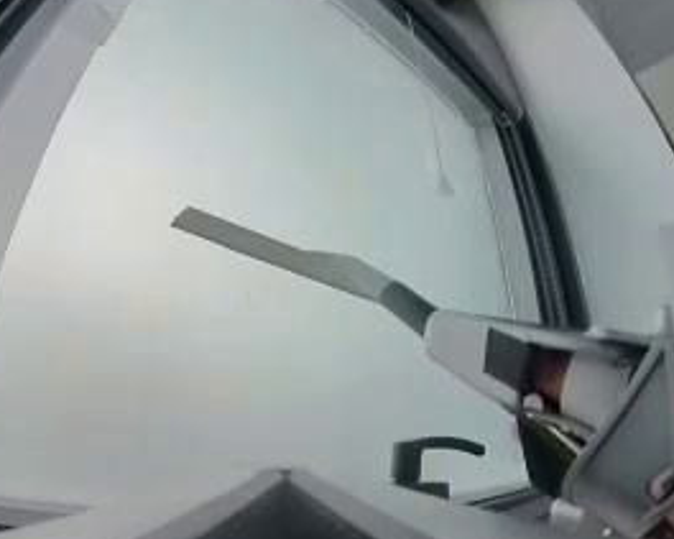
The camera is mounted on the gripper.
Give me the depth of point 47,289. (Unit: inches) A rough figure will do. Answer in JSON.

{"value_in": 7}

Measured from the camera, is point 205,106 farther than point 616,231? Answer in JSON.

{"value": false}

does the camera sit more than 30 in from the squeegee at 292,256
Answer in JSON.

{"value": false}

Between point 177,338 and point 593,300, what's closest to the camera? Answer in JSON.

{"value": "point 177,338"}

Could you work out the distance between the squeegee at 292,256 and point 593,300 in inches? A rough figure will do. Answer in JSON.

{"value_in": 24}

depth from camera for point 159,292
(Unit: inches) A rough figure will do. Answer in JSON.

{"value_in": 9}

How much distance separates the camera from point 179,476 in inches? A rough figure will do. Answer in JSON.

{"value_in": 8}

